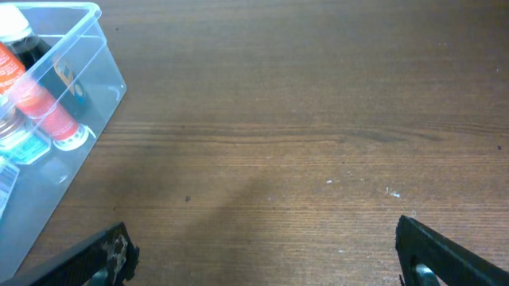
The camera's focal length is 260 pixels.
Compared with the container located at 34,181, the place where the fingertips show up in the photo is lower.
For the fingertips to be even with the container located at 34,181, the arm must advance 10.5 cm.
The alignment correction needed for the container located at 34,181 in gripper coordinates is 18.0 cm to the left and 4.6 cm down.
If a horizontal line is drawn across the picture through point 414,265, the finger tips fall above it.
